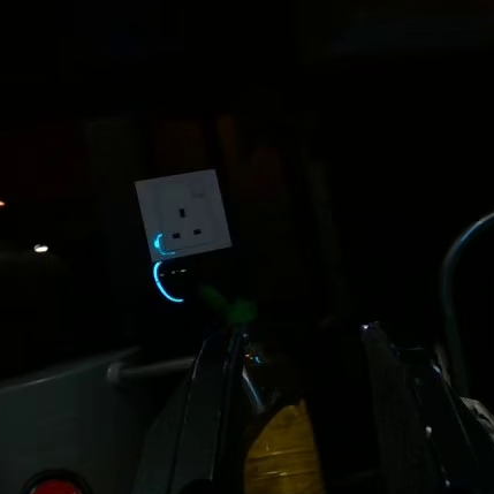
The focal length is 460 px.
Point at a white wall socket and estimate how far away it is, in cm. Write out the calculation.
Location: (182, 210)
Opposite edges: (144, 222), (223, 205)
Span in the image = √((223 - 144)² + (222 - 205)²) = 81 px
True span ≈ 8.3 cm
Distance = focal length × true span / span in the image = 460 × 8.3 / 81 = 47.1 cm
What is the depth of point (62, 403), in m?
0.318
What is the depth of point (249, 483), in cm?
41.6
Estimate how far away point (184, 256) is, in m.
0.479
